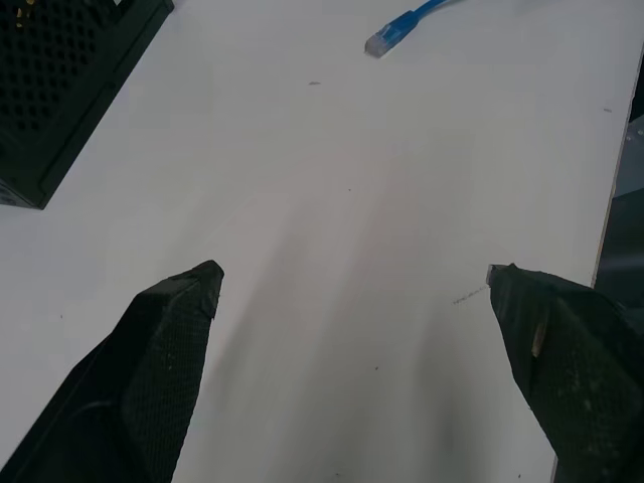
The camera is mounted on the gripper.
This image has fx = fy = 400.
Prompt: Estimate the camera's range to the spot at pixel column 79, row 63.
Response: 8.4 in.

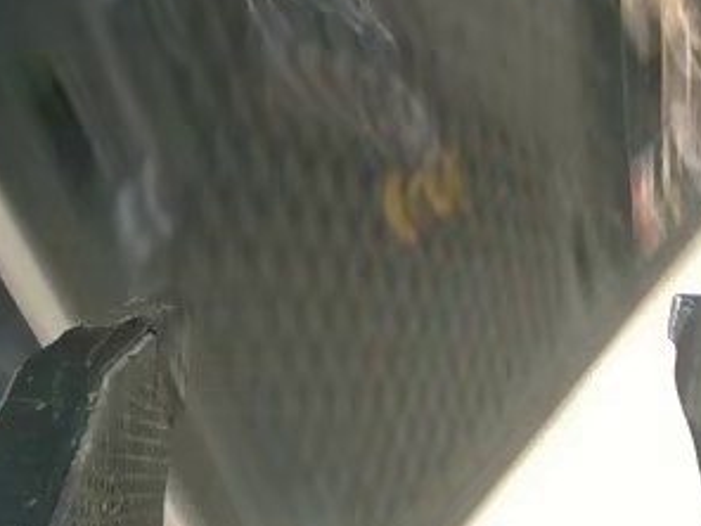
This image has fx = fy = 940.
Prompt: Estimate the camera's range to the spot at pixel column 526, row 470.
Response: 9.1 in.

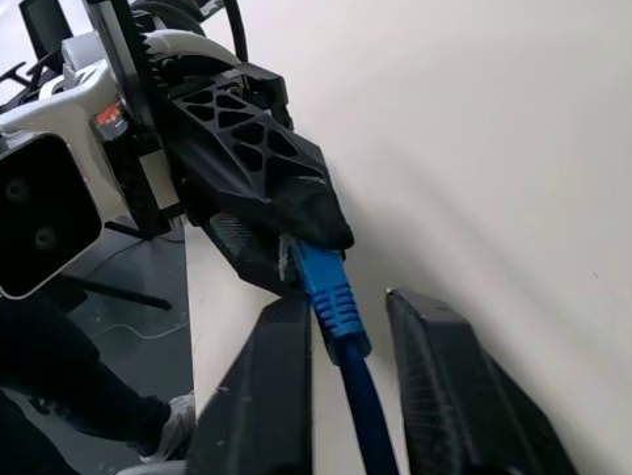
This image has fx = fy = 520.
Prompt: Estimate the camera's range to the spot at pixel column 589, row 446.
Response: 5.6 in.

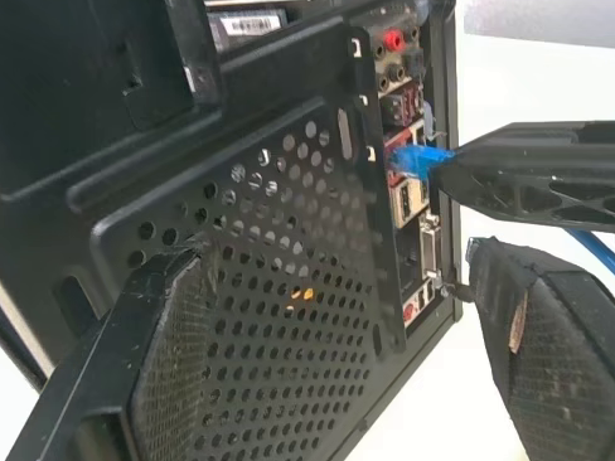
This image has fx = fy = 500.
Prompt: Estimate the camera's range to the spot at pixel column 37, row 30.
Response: 3.7 in.

